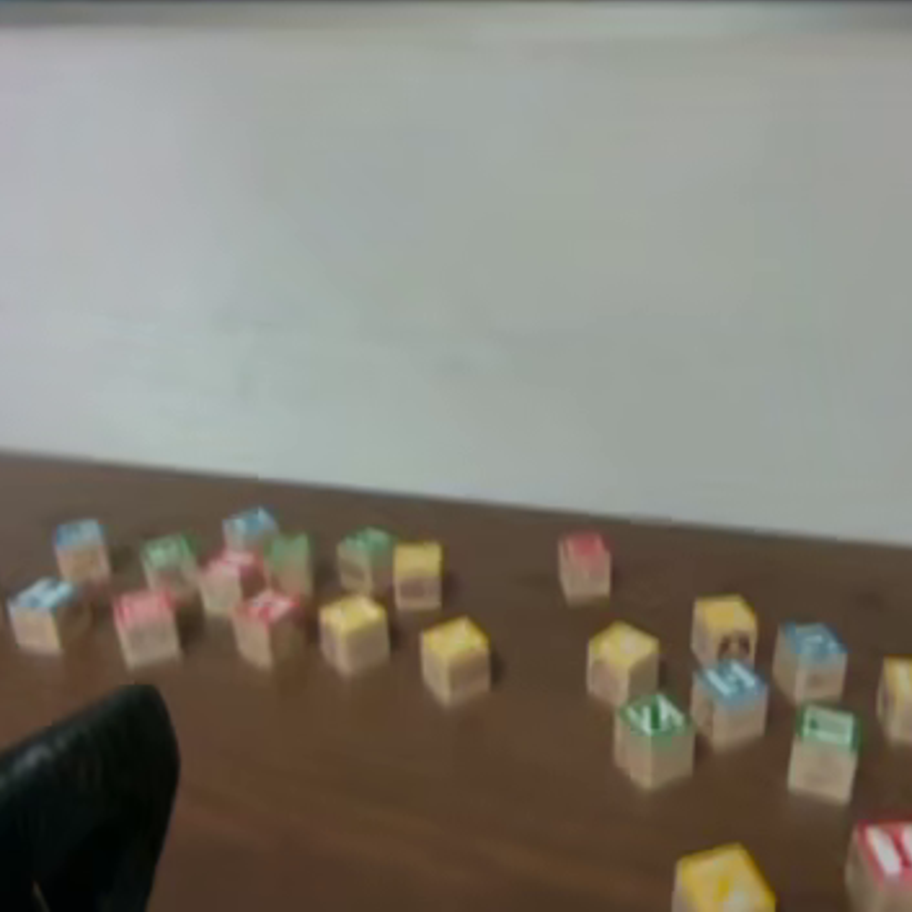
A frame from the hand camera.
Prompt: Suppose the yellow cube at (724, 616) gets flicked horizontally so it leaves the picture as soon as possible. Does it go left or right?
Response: Right

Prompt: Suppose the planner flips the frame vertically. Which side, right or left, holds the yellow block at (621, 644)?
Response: Right

